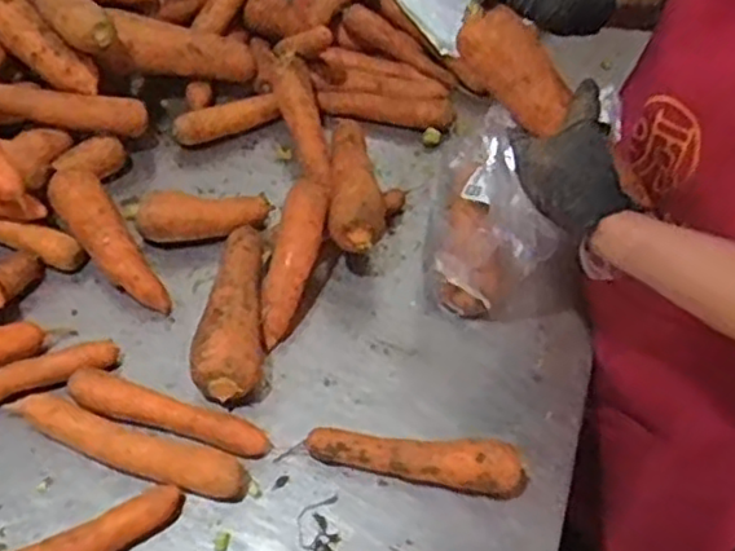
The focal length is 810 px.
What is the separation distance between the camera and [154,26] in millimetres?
873

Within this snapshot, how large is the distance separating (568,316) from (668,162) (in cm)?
20.5

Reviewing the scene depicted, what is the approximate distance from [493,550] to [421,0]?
0.657 metres

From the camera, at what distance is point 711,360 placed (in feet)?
2.251

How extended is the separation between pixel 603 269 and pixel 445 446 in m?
0.189

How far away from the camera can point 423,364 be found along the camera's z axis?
0.750m

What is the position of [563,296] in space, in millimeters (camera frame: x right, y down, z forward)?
(191, 21, 797)

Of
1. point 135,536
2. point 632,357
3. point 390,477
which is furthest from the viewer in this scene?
point 632,357

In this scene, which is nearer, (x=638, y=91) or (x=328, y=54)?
(x=638, y=91)

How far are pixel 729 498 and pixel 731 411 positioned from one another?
114mm

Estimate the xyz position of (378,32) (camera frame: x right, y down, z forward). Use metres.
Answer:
(0.013, -0.297, 0.989)

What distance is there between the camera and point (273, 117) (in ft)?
3.015

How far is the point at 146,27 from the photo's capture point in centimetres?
86.7

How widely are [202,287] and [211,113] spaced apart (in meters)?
0.226

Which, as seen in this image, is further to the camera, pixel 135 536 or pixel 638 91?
pixel 638 91

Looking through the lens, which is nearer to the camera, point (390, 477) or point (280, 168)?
point (390, 477)

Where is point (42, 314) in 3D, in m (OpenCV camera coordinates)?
(-0.307, 0.037, 0.749)

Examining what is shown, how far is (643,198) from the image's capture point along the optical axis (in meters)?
0.674

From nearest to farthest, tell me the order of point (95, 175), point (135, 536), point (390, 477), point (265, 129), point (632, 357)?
point (135, 536)
point (390, 477)
point (632, 357)
point (95, 175)
point (265, 129)

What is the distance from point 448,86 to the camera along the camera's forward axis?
96.7 centimetres

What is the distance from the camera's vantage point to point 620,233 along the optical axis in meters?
0.589

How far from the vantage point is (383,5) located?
1002 mm

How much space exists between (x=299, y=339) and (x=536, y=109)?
0.299 meters
